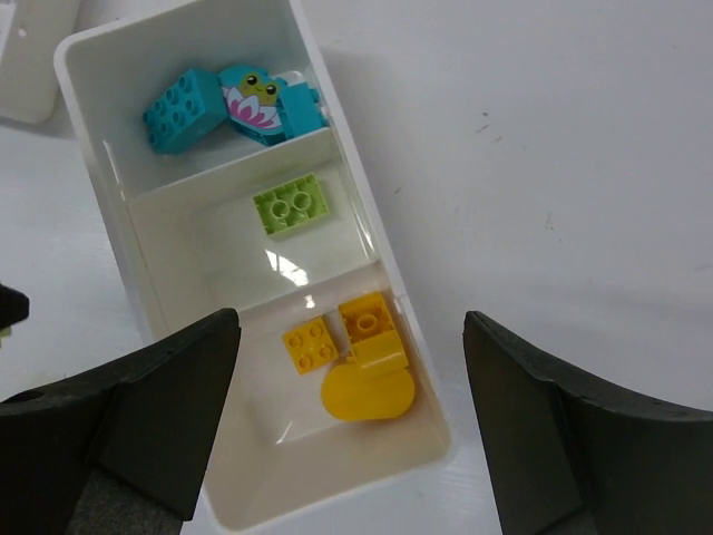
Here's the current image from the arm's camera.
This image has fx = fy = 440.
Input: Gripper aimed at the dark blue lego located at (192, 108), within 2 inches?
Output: no
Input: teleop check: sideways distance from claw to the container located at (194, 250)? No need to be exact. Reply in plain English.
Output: The left/right displacement of the container located at (194, 250) relative to the tool tip is 5 inches left.
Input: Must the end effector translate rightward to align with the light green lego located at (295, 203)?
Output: no
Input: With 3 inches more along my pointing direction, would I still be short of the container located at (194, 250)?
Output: yes
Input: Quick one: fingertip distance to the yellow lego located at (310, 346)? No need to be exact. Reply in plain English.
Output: Measured from the fingertips, the yellow lego located at (310, 346) is 6 inches away.
